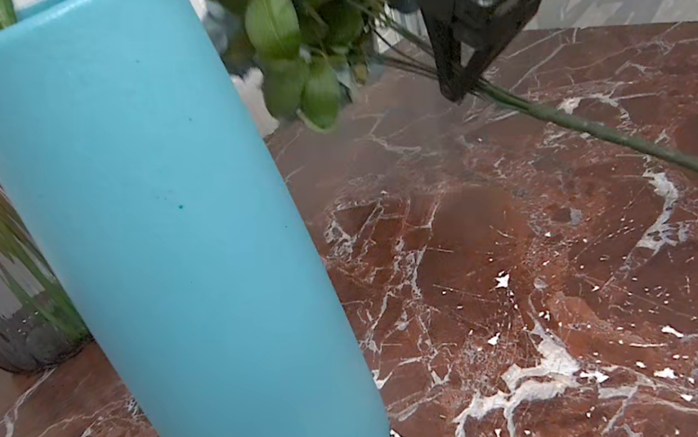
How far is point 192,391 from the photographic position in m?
0.195

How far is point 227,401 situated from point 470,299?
0.629 feet

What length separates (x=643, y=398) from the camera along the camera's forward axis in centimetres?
25.2

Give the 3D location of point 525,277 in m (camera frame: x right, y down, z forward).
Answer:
(0.112, 0.037, 0.347)

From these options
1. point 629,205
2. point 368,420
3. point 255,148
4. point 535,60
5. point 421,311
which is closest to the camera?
point 255,148

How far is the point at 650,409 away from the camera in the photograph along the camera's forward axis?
0.809 feet

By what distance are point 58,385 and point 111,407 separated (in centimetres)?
6.8

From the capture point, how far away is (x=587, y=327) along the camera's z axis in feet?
0.979

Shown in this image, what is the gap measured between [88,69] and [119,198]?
0.033 metres

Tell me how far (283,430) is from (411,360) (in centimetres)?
12.5

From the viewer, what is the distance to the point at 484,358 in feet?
0.991

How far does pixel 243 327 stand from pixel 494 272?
0.216m

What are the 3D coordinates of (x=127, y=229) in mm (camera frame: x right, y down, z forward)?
(-66, 4, 167)

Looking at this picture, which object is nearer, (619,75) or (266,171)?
(266,171)

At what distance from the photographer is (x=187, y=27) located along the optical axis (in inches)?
6.82

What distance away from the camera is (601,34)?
0.627 meters

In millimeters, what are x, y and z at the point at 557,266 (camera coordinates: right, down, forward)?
(132, 30, 346)

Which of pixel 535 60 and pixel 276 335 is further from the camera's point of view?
pixel 535 60

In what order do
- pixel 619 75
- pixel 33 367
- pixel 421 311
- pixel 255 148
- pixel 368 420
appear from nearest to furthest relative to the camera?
1. pixel 255 148
2. pixel 368 420
3. pixel 421 311
4. pixel 33 367
5. pixel 619 75

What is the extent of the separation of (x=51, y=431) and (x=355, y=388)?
249 millimetres

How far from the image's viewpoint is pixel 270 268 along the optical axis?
0.193 meters

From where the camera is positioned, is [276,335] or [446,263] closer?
[276,335]

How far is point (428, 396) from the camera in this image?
0.953 ft
